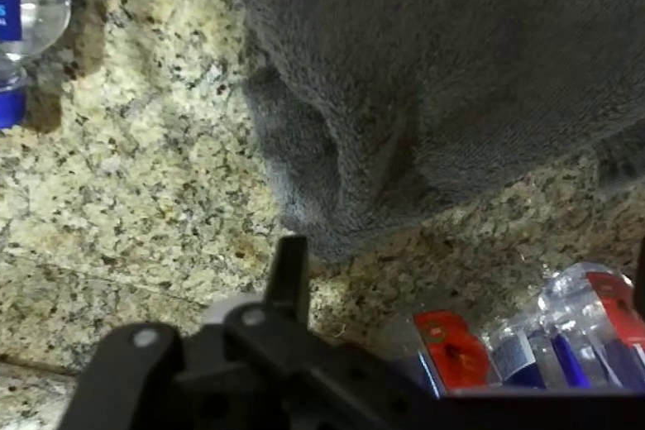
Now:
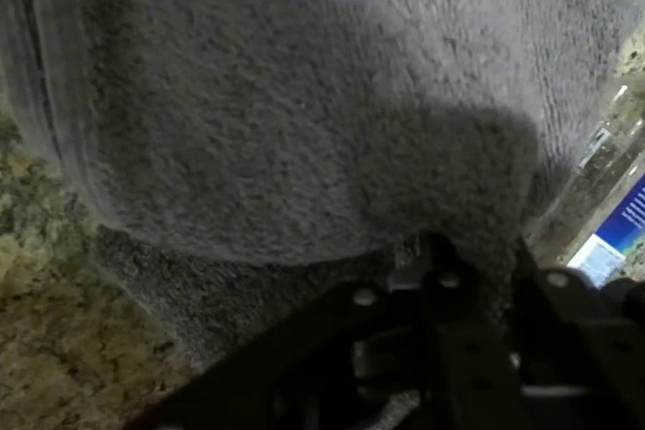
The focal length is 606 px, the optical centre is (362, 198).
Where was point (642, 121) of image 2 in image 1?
out of view
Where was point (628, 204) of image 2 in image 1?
out of view
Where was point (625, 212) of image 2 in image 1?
out of view
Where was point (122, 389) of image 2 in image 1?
[350, 279]
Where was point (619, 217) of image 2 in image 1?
out of view
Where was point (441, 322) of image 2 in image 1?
on the gripper
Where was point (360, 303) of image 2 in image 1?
on the gripper
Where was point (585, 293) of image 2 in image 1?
on the gripper
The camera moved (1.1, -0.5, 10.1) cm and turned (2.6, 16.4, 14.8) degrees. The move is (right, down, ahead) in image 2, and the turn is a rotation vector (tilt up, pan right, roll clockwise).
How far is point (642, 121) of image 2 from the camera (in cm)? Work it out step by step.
In image 1: out of view, so can't triangulate
Estimated depth ≈ 35.0 cm
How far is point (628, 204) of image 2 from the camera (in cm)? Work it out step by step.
In image 1: out of view, so can't triangulate
Estimated depth ≈ 33.0 cm
